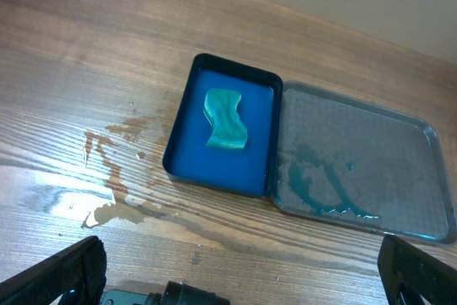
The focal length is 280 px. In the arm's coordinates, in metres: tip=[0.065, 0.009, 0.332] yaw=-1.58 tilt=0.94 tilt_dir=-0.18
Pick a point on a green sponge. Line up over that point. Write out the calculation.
Green sponge: pixel (229, 131)
Where the gripper would land: (184, 280)
Gap right in the picture ≈ 0.052 m
Gap up in the picture ≈ 0.240 m
Picture right, in the arm's axes = (cos(yaw), sin(yaw)) = (cos(-1.58), sin(-1.58)) = (-0.009, -1.000)
Picture up, in the arm's axes = (-sin(yaw), cos(yaw)) = (1.000, -0.009)
Move = gap right * picture right + gap up * picture up = 0.052 * (-0.009, -1.000) + 0.240 * (1.000, -0.009) = (0.240, -0.054) m
Goal = tip + move = (0.065, 0.009) + (0.240, -0.054) = (0.305, -0.045) m
Length of the move = sqrt(0.240^2 + (-0.054)^2) = 0.246 m
Lined up before the move (within 0.02 m)? 0.246 >= 0.02, so no
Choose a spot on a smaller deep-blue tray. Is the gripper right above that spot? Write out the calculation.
Smaller deep-blue tray: pixel (237, 170)
Where the gripper would land: (184, 280)
Gap right in the picture ≈ 0.073 m
Gap up in the picture ≈ 0.180 m
Picture right, in the arm's axes = (cos(yaw), sin(yaw)) = (cos(-1.58), sin(-1.58)) = (-0.009, -1.000)
Picture up, in the arm's axes = (-sin(yaw), cos(yaw)) = (1.000, -0.009)
Move = gap right * picture right + gap up * picture up = 0.073 * (-0.009, -1.000) + 0.180 * (1.000, -0.009) = (0.179, -0.075) m
Goal = tip + move = (0.065, 0.009) + (0.179, -0.075) = (0.244, -0.066) m
Length of the move = sqrt(0.179^2 + (-0.075)^2) = 0.194 m
Lined up (within 0.02 m)? 0.194 >= 0.02, so no
